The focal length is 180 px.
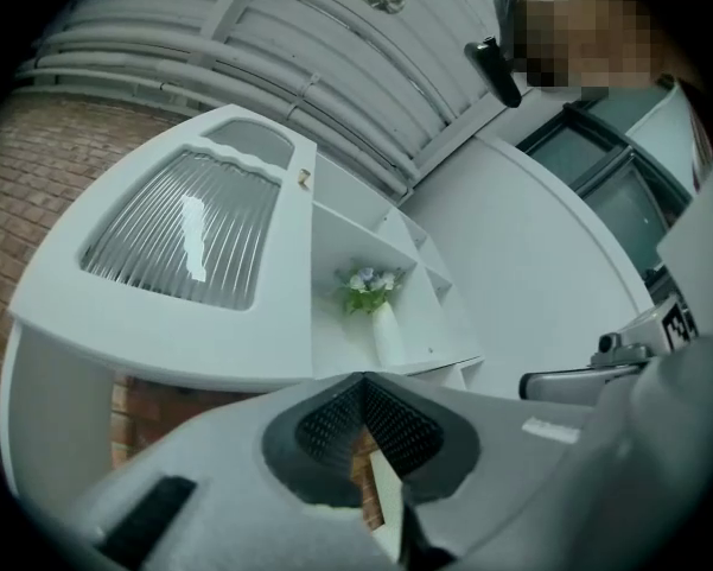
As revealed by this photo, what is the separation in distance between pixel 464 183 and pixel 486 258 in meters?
0.643

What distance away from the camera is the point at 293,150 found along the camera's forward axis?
37.1 centimetres

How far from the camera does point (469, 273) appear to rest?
967 mm

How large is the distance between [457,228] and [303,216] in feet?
3.833

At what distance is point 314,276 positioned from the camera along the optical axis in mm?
533

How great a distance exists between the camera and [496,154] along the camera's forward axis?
93.0cm

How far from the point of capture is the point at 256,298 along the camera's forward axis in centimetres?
15.3

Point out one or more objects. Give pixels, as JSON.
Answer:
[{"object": "cabinet door", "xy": [189, 248]}]

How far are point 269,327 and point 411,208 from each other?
5.288 feet

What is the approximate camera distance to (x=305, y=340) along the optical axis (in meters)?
0.165

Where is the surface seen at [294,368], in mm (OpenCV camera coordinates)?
(-54, 72, 143)

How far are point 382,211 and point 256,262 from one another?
0.667m

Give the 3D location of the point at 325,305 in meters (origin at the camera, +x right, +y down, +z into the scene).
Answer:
(-0.094, 0.061, 0.536)

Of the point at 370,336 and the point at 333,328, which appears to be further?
the point at 370,336

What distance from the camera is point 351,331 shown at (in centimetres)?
54.8

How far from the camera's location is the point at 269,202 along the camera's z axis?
0.239 meters

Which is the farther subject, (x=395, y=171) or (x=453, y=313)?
(x=395, y=171)

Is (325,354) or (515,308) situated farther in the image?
(515,308)
